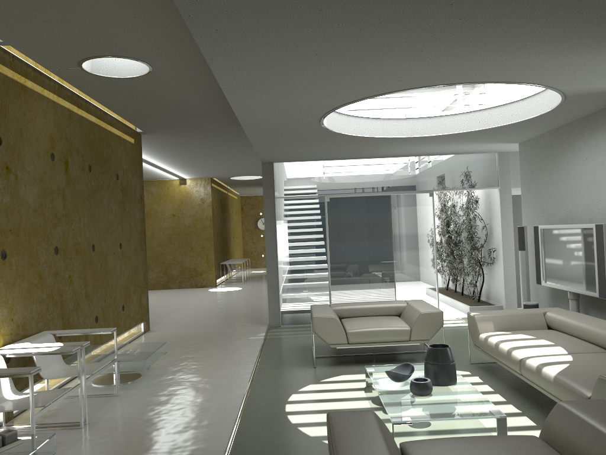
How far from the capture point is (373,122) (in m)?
6.68

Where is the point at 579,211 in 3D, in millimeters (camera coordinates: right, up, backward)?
(3279, 193, -6221)

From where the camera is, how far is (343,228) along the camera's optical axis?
8.60 metres

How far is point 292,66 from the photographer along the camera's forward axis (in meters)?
3.73

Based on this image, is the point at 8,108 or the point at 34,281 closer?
the point at 8,108

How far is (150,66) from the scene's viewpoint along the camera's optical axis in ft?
17.6

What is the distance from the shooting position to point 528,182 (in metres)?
7.55

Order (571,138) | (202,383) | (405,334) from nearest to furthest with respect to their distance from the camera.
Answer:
(202,383) < (405,334) < (571,138)

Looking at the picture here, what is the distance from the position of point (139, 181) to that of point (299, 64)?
222 inches

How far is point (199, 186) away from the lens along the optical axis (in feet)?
51.8

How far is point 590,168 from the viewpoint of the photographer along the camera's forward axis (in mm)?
5953

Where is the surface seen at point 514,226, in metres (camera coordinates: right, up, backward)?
(3.57, 0.02, -8.85)

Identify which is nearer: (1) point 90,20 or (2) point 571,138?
(1) point 90,20

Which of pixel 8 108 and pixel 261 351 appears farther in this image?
pixel 261 351

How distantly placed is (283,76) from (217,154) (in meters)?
7.64

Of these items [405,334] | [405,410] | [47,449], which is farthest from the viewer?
[405,334]

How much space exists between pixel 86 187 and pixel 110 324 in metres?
1.90

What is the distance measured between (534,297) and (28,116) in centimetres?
681

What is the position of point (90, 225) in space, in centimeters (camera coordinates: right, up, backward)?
(-265, 3, -654)

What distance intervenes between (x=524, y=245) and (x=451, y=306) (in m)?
2.84

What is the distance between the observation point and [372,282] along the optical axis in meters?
8.60

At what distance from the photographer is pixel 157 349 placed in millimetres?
5844

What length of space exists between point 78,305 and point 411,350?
13.2 feet
